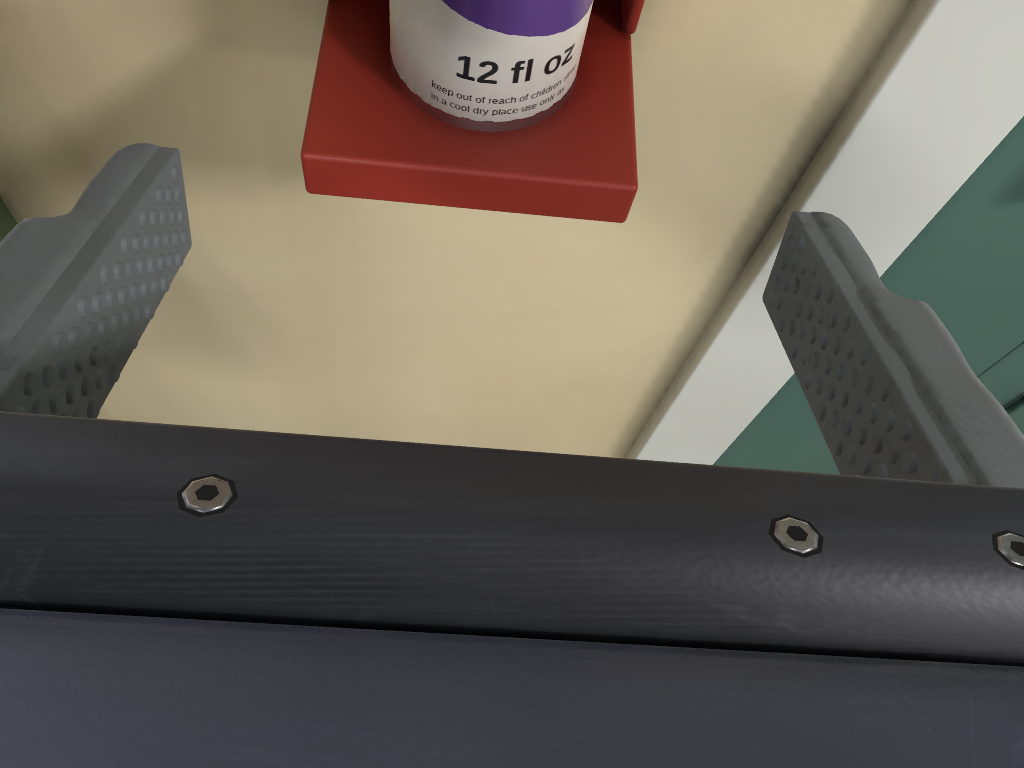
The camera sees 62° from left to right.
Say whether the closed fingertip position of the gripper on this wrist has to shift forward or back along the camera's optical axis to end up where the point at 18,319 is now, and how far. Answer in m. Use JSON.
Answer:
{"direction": "back", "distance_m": 0.055}

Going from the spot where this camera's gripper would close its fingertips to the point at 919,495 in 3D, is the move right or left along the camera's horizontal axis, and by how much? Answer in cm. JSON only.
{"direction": "right", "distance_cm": 4.3}

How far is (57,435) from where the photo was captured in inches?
2.92

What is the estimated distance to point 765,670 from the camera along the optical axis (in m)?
0.06

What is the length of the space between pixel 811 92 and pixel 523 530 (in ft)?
1.21

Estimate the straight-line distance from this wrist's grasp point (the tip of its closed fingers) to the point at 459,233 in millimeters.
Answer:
331

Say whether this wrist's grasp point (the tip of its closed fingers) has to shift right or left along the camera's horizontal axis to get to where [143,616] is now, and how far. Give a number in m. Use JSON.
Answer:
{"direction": "left", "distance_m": 0.023}

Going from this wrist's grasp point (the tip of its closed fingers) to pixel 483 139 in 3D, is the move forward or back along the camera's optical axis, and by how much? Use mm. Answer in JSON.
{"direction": "forward", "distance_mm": 121}

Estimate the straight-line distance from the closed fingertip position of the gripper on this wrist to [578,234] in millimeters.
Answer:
330

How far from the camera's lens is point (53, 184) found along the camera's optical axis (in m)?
0.46

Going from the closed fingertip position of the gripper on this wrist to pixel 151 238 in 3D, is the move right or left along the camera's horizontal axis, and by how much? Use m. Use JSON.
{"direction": "left", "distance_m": 0.054}

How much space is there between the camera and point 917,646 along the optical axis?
0.07 m

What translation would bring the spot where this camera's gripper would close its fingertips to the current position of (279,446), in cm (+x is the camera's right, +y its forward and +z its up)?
(-1.7, -8.5, -3.5)

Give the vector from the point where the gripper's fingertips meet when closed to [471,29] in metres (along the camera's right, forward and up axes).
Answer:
(-0.008, 0.088, 0.074)

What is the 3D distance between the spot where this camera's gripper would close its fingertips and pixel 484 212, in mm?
315

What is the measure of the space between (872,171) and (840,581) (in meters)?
0.38

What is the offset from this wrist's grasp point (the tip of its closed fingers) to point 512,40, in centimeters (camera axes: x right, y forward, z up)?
(0.4, 9.0, 7.1)

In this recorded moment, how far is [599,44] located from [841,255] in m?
0.19

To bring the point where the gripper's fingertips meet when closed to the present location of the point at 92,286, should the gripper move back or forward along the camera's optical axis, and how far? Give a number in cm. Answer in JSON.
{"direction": "back", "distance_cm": 4.3}

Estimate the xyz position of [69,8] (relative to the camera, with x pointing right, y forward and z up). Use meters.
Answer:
(-0.184, 0.356, 0.156)
